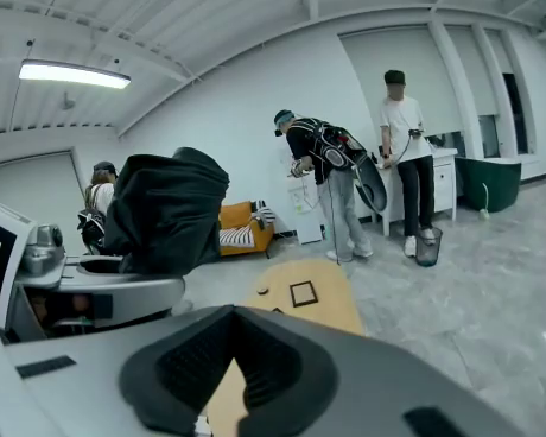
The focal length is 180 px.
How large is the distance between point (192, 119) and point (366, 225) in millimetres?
2812

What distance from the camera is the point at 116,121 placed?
222.8 centimetres

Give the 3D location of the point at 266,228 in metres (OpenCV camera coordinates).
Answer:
(-0.079, 0.125, 2.228)

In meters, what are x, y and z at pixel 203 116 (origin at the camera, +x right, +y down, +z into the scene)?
(-0.943, -1.467, 2.237)

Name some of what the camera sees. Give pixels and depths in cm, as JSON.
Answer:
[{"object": "umbrella", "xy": [171, 214], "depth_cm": 13.6}]

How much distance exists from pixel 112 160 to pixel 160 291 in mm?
3620

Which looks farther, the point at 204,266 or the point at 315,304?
the point at 204,266

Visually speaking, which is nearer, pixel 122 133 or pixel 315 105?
pixel 315 105

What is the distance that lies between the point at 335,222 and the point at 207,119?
215.3cm

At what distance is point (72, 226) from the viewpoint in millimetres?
1696

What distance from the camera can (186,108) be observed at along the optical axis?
87.43 inches

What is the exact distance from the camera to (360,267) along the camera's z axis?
1.540 meters

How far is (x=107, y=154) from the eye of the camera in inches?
86.98

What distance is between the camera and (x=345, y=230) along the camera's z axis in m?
1.577

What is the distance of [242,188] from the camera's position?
2478mm

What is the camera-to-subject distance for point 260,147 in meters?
2.274

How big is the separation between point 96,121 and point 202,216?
3614mm

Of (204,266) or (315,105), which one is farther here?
(204,266)
